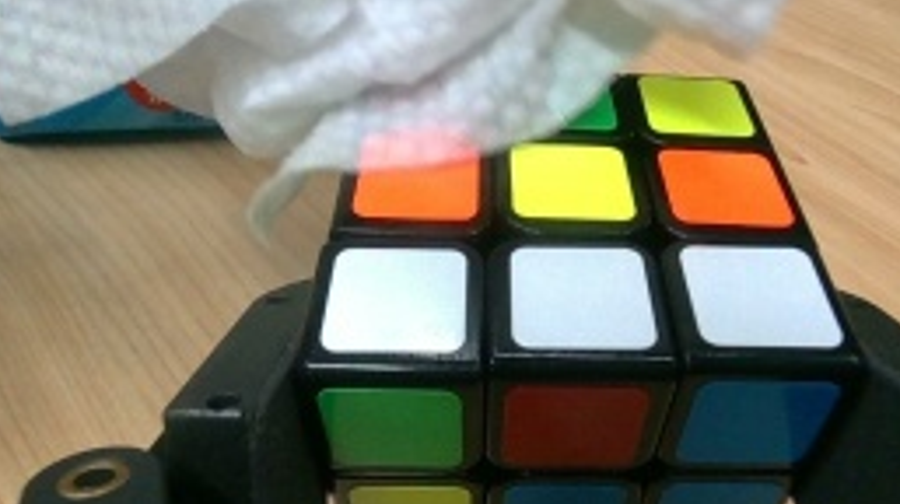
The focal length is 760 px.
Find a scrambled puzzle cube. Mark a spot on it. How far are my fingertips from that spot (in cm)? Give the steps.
Where the fingertips would meet: at (538, 344), depth ≈ 11.2 cm
Scrambled puzzle cube: at (586, 362), depth ≈ 7.3 cm
Forward = object depth − fingertip depth = 7.3 − 11.2 = -3.9 cm
Right of the fingertips ≈ 0.1 cm
Down from the fingertips ≈ -0.1 cm
Straight-line distance = √(forward² + right² + down²) = √((-3.9)² + 0.1² + (-0.1)²) = 3.9 cm
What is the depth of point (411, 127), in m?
0.094
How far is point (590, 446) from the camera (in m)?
0.080
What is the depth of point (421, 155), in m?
0.094
